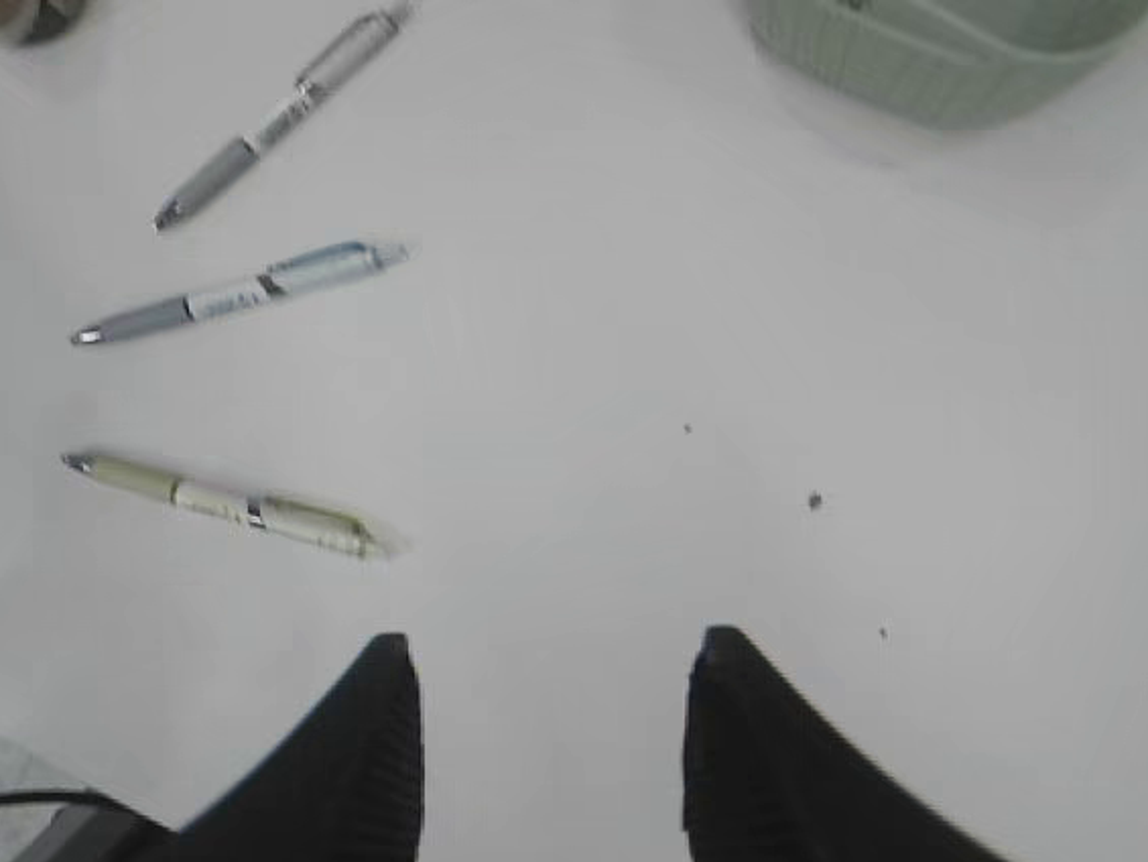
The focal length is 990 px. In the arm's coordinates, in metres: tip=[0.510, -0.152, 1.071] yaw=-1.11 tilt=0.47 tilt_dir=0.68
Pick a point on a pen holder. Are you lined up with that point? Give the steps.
Pen holder: pixel (943, 62)
Going straight down, the gripper lands at: (612, 532)
Error right in the picture: about 0.114 m
Error up in the picture: about 0.161 m
Picture right, in the arm's axes = (cos(yaw), sin(yaw)) = (cos(-1.11), sin(-1.11)) = (0.445, -0.896)
Picture up, in the arm's axes = (-sin(yaw), cos(yaw)) = (0.896, 0.445)
Move = error right * picture right + error up * picture up = 0.114 * (0.445, -0.896) + 0.161 * (0.896, 0.445) = (0.195, -0.030) m
Goal = tip + move = (0.510, -0.152) + (0.195, -0.030) = (0.705, -0.182) m
Length of the move = sqrt(0.195^2 + (-0.030)^2) = 0.197 m
Lined up (within 0.02 m)? 0.197 >= 0.02, so no
